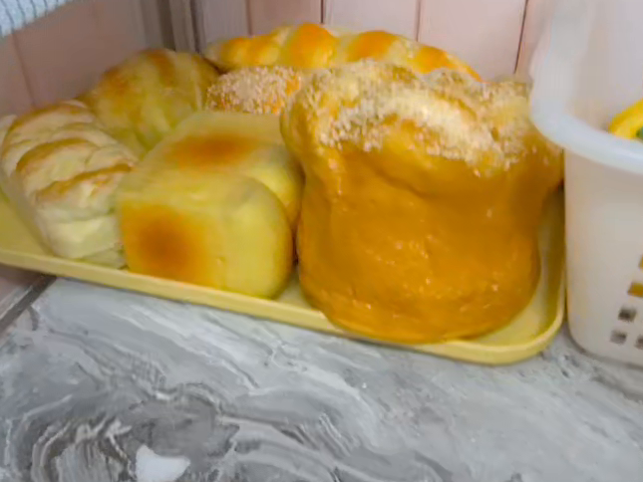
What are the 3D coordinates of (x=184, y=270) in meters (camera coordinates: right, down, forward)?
(-0.061, 0.015, 0.310)

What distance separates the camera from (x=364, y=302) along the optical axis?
0.911 ft

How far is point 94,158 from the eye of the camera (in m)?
0.34

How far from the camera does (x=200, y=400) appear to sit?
0.27 meters

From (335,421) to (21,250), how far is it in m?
0.18

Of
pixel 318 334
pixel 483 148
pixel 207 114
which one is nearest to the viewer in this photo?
pixel 483 148

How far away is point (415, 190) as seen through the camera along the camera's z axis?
255 mm

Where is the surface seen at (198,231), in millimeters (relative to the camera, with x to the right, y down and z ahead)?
(-52, -1, 299)

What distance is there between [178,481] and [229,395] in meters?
0.04

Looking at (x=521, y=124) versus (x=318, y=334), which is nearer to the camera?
(x=521, y=124)

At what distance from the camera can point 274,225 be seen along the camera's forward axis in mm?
299

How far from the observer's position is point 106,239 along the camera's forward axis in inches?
12.57

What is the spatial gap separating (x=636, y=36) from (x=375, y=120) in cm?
23.9

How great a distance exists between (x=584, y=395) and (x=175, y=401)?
0.17 m

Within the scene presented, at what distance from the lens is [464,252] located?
0.27 m

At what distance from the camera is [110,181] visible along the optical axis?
12.69 inches

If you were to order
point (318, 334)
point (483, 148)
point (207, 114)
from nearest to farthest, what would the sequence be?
point (483, 148) < point (318, 334) < point (207, 114)

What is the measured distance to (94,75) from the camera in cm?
44.7

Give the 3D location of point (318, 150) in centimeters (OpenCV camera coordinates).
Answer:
(-0.1, -3.0, 27.4)

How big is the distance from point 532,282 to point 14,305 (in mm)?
241

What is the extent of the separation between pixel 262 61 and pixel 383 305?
19.4cm

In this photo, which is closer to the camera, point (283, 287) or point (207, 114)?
point (283, 287)
